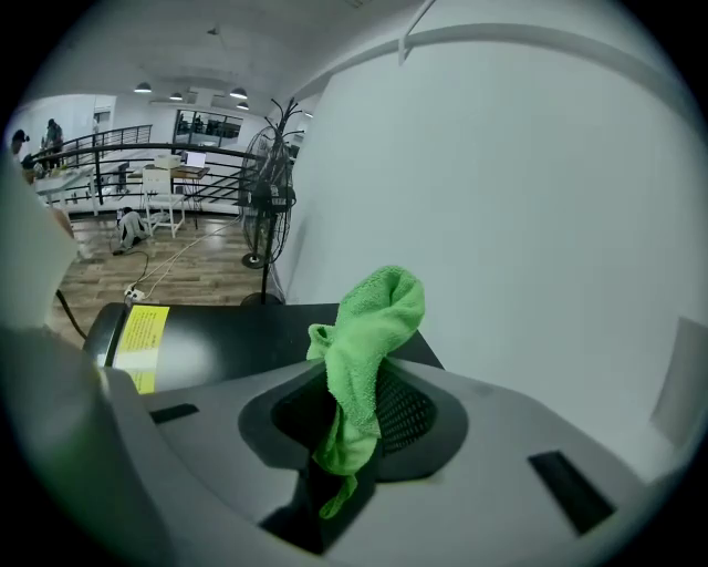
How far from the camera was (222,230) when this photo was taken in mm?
2007

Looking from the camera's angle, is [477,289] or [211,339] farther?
[477,289]

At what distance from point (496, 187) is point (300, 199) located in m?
1.264

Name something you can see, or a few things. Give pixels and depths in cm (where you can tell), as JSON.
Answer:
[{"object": "green cloth", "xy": [371, 332], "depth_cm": 9.5}, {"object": "yellow label", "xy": [142, 332]}]

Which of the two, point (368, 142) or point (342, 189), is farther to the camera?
point (342, 189)

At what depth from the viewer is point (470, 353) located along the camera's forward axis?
36.3 centimetres

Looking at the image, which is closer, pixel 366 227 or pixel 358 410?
pixel 358 410

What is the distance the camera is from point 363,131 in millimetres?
657

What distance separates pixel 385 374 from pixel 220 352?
0.417 ft

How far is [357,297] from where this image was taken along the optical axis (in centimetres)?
10.9

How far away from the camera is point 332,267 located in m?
0.856

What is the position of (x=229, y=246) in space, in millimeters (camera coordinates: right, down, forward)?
(-1678, -427, 1870)

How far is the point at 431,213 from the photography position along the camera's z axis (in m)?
0.451

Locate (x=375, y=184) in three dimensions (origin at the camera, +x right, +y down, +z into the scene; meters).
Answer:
(0.075, -0.380, 0.618)

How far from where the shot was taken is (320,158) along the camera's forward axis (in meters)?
0.986

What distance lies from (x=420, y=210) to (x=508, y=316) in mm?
377

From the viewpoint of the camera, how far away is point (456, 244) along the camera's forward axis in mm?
405

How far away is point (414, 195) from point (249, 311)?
21.37 inches
